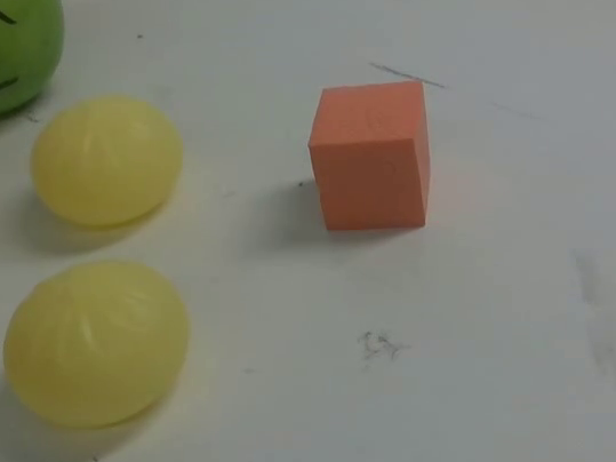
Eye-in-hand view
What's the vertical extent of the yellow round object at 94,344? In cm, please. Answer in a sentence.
It stands 3.8 centimeters high.

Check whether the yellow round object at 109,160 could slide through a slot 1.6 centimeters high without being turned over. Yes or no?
No.

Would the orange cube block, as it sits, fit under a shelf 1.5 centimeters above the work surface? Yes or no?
No.

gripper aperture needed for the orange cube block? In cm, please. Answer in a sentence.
It measures about 3.8 centimeters.

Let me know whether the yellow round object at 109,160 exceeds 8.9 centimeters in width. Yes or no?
No.

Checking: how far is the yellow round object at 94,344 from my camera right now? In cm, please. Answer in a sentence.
It's roughly 28.7 centimeters from the lens.

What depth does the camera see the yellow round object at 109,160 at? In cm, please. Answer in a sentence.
It's 35.8 centimeters away.

